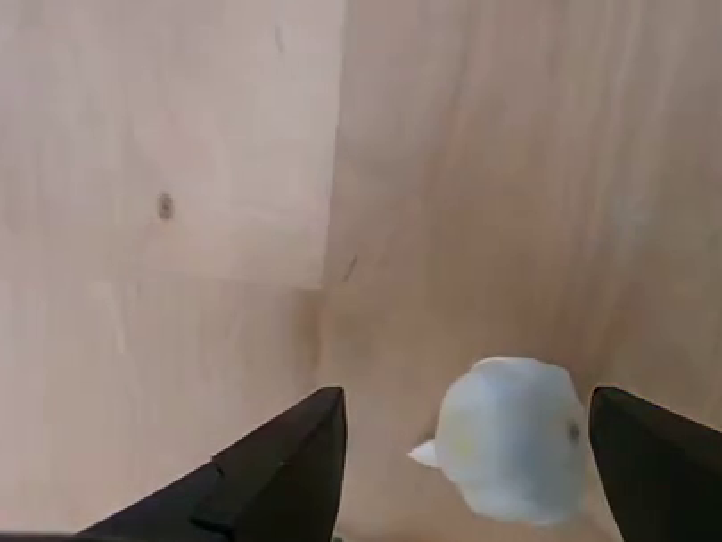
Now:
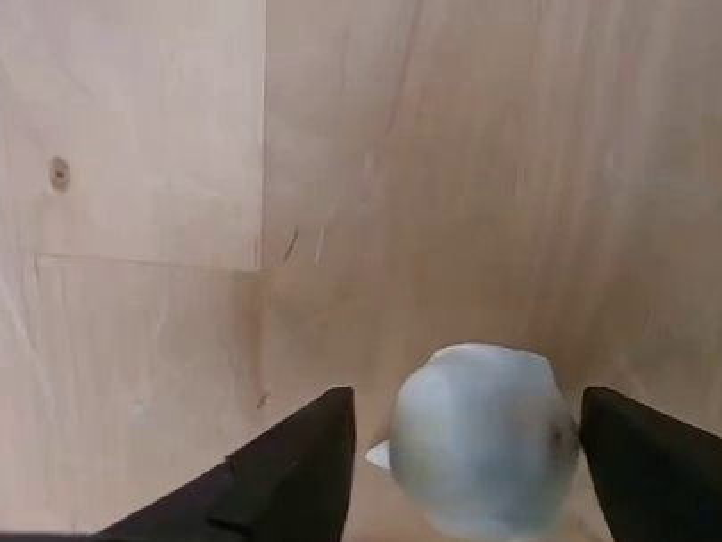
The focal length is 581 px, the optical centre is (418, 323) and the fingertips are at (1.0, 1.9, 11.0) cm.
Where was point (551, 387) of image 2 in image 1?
[571, 395]
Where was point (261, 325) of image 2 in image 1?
[319, 335]
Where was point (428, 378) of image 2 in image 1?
[466, 385]
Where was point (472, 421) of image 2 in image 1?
[501, 414]
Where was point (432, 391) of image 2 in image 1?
[469, 395]
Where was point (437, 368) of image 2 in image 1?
[474, 376]
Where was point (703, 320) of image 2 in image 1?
[699, 337]
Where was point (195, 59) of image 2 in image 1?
[285, 113]
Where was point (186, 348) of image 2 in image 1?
[255, 354]
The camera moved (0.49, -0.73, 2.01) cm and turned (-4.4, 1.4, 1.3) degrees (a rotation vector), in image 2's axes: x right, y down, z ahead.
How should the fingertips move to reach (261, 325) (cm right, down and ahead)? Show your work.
In image 1: (319, 335)
Lens distortion: small
Without the rotation = (319, 335) rotated by (4.4, -1.4, -1.3) degrees = (304, 293)
Shift in x = 304 − 261 = 43 px
Pixels from centre = 304 − 418 = -114 px
Depth = (focal length × move right − pixels from centre × move ahead) / shift = (581 × 0.49 − (-114) × 2.01) / 43 = (284.69 − (-229.14)) / 43 = 513.83 / 43 = 11.9 cm
Right of the camera = (x − centre x) × depth / focal length = (261 − 418) × 11.9 / 581 = -3.2 cm
Down from the camera = (y − centre y) × depth / focal length = (325 − 323) × 11.9 / 581 = 0.0 cm
From the fingertips = (right, down, depth) − fingertips = (-3.2, 0.0, 11.9) − (1.0, 1.9, 11.0) = (-4.2, -1.9, 0.9) cm
Between the fingers? no
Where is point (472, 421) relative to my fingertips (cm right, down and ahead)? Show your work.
In image 1: (501, 414)
Lens distortion: small
Without the rotation = (501, 414) rotated by (4.4, -1.4, -1.3) degrees = (487, 367)
Shift in y = 367 − 421 = -54 px
Pixels from centre = 367 − 323 = 44 px
Depth = (focal length × move down − pixels from centre × move ahead) / shift = (581 × (-0.73) − 44 × 2.01) / (-54) = (-424.13 − 88.44) / (-54) = -512.57 / (-54) = 9.5 cm
Right of the camera = (x − centre x) × depth / focal length = (472 − 418) × 9.5 / 581 = 0.9 cm
Down from the camera = (y − centre y) × depth / focal length = (421 − 323) × 9.5 / 581 = 1.6 cm
From the fingertips = (right, down, depth) − fingertips = (0.9, 1.6, 9.5) − (1.0, 1.9, 11.0) = (-0.1, -0.3, -1.5) cm
Between the fingers? yes
